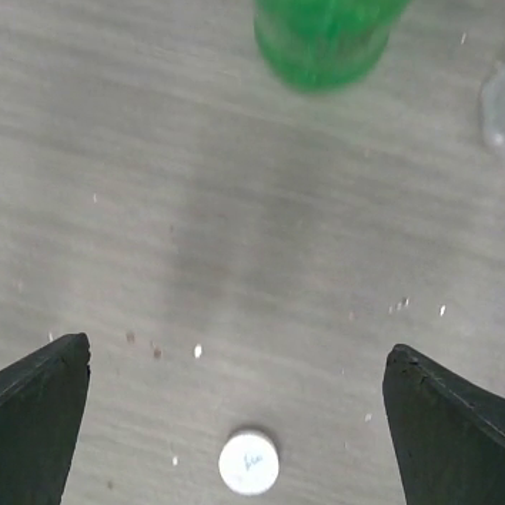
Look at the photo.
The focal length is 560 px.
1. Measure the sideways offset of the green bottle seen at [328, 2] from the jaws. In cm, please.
right by 2.8
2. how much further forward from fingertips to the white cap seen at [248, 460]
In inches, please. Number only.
1.4
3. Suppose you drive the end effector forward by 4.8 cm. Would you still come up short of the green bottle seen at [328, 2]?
Yes
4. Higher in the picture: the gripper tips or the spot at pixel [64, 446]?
The gripper tips
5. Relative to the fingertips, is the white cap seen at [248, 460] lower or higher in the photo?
Lower
